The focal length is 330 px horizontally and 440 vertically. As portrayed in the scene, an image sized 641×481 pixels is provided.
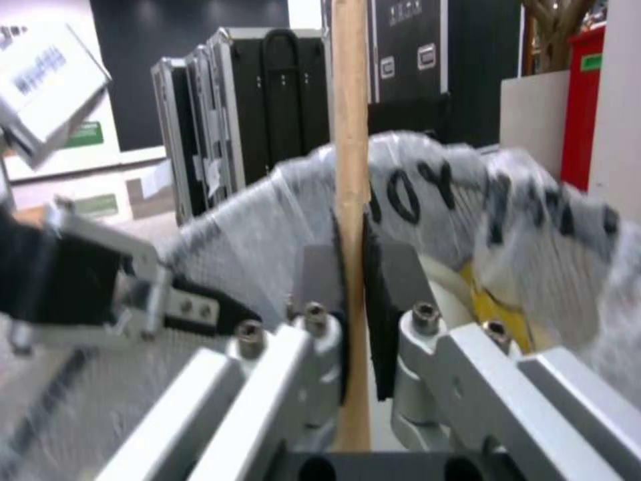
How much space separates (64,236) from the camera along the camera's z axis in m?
0.109

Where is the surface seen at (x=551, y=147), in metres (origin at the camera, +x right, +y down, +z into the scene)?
(0.942, -0.286, 1.296)

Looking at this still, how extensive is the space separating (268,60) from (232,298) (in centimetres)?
115.7

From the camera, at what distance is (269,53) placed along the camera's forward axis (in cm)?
119.3

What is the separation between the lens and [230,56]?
113.3cm

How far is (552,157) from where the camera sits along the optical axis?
1300mm

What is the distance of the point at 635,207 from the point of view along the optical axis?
3.027 ft

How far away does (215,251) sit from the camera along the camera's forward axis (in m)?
0.171

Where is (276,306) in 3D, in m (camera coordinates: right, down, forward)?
(-0.023, 0.026, 0.174)

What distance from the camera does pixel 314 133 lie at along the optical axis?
1320 millimetres

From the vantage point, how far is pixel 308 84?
1275mm

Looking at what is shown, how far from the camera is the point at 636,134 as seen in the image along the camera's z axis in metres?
0.899

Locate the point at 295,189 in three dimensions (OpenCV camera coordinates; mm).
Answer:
(-13, -21, 173)

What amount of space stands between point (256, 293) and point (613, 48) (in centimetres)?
122.2
